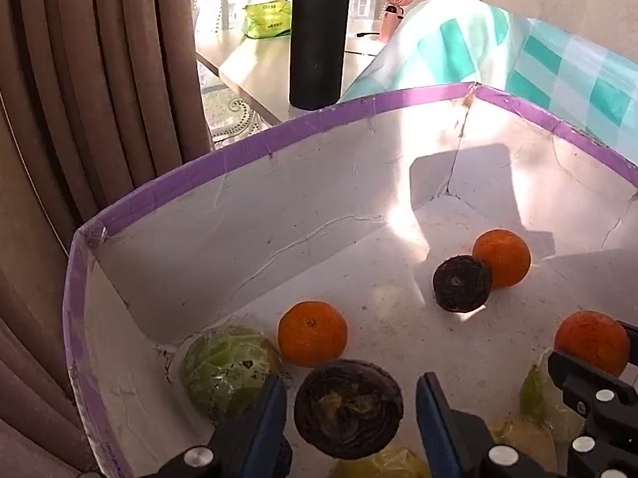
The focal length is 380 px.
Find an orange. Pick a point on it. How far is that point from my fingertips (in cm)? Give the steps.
Where the fingertips would meet: at (353, 389), depth ≈ 13.1 cm
Orange: at (311, 328), depth ≈ 21.6 cm
Forward = object depth − fingertip depth = 21.6 − 13.1 = 8.5 cm
Right of the fingertips ≈ -2.4 cm
Down from the fingertips ≈ -1.3 cm
Distance = √(forward² + right² + down²) = √(8.5² + (-2.4)² + (-1.3)²) = 8.9 cm
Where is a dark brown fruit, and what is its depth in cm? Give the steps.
Location: (349, 404)
Edge pixels: (298, 391), (398, 426)
Apparent size = √((398 − 298)² + (426 − 391)²) = 106 px
Real size ≈ 3.3 cm
Distance from the camera = focal length × real size / apparent size = 380 × 3.3 / 106 = 11.8 cm
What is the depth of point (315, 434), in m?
0.11
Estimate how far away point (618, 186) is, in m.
0.23
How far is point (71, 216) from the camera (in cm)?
59.4
